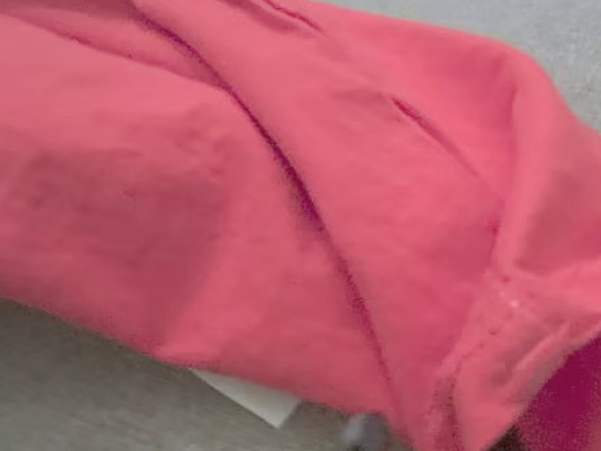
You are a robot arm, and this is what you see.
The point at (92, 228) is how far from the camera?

13.6 cm.

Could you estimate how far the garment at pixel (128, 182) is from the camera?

13.8 cm.

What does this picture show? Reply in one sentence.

A close-up of creased, coral-pink fabric lying on a grey surface, with a small white piece poking out from under it.

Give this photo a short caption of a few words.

Crumpled pink cloth on grey surface

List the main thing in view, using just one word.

Fabric

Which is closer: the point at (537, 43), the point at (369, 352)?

The point at (369, 352).

